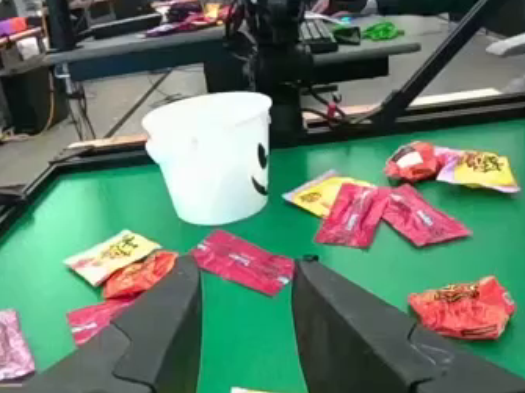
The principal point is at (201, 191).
Taking the point where the gripper's fingers meet when closed as the origin, give the x, y, z location of the red wrapper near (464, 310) in millimeters along the camera axes, x right, y down, z forward. Answer: [170, 63, 236]
